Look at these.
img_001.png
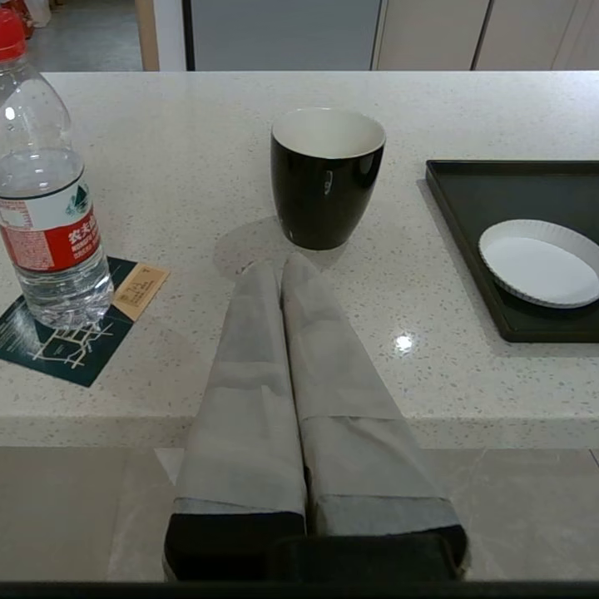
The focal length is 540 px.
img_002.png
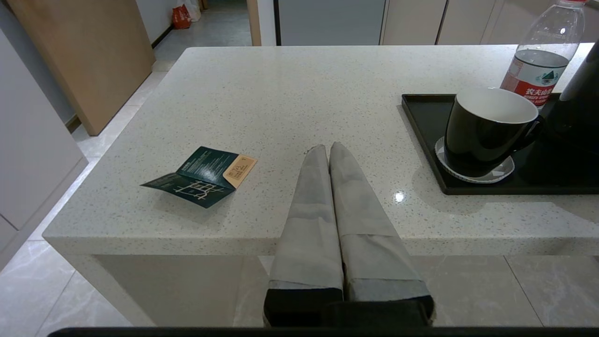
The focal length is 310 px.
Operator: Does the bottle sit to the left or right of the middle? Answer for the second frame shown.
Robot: Right.
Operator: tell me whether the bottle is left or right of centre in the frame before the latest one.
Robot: Left.
